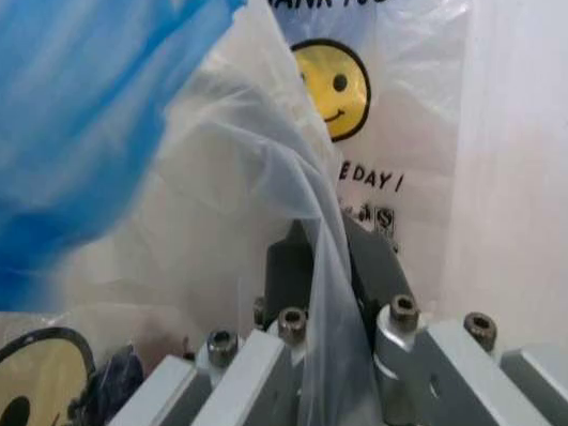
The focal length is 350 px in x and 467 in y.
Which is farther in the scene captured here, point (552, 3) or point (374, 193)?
point (374, 193)

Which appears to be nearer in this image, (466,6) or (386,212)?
(466,6)

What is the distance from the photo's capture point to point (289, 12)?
15.11 inches

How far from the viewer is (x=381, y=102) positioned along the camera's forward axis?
35.8 cm

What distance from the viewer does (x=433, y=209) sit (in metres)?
0.371

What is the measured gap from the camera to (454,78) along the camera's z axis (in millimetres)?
324

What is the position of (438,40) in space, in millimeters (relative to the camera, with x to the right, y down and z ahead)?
(140, -118, 319)

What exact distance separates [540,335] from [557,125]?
0.173m

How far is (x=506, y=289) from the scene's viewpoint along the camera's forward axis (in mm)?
379

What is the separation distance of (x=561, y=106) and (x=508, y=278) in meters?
0.139

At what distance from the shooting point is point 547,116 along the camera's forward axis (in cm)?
32.7

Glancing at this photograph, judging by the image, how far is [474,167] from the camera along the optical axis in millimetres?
361

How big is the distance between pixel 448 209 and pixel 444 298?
8.8 centimetres

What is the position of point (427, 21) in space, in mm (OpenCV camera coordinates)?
(130, -130, 318)

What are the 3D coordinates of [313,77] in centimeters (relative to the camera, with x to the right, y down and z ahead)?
(3.3, -11.3, 39.2)

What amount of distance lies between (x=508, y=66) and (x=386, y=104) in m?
0.113

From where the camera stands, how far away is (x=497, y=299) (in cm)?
38.5

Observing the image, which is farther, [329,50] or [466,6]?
[329,50]

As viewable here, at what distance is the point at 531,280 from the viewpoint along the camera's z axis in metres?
0.367

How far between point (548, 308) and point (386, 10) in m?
0.292

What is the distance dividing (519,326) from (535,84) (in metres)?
0.197
